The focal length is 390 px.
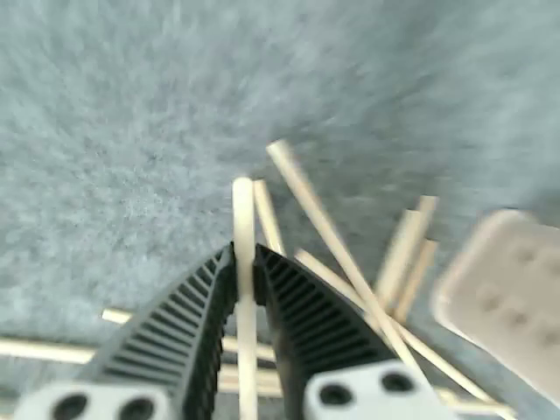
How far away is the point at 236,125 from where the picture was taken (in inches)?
6.43

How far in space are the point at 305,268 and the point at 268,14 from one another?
0.104 m

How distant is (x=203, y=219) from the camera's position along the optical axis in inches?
6.73

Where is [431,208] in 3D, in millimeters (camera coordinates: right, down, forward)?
(68, -3, 177)

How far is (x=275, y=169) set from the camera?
169 millimetres

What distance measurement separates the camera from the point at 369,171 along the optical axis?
0.570ft

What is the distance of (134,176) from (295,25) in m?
0.088

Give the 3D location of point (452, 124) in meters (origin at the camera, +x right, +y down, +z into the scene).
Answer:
(0.076, -0.040, 0.174)

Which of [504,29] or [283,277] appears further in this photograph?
[504,29]

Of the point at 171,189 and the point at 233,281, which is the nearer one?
the point at 233,281

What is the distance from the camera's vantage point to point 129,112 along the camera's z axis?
0.156m

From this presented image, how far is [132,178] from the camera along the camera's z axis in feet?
0.532

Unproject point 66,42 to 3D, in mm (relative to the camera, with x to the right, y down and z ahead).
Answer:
(-79, -64, 147)

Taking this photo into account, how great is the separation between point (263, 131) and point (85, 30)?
0.248 ft

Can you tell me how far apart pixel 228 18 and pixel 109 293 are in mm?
123

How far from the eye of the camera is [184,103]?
0.158 meters

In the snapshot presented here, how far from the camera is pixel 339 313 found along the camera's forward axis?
0.099 m

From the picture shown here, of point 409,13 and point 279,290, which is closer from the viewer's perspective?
point 279,290

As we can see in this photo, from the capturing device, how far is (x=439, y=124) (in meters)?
0.173

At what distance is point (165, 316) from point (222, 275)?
0.076 ft
